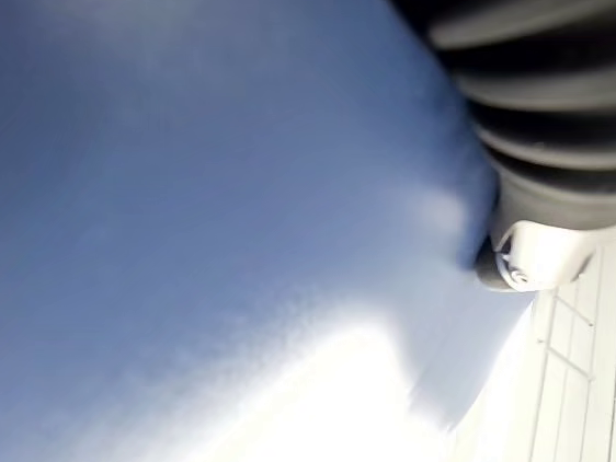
I want to know how far the spot at (351, 275) is from the camera. Use mm.
Answer: The photo places the spot at (351, 275) at a depth of 89 mm.
Next, the distance between the spot at (207, 424) and the spot at (351, 275). Use mm.
Answer: Straight-line distance, the spot at (207, 424) to the spot at (351, 275): 47 mm.
How far is the spot at (415, 170) from where the picture was taken (mm)?
Answer: The spot at (415, 170) sits 80 mm from the camera.
Camera distance of the spot at (207, 424) (mm)?
Answer: The estimated depth of the spot at (207, 424) from the camera is 71 mm.
At what distance from the camera does the spot at (380, 38) appear (mm)?
Answer: The depth of the spot at (380, 38) is 62 mm.
Find the depth of the spot at (330, 191). Use mm.
Answer: The camera is separated from the spot at (330, 191) by 67 mm.
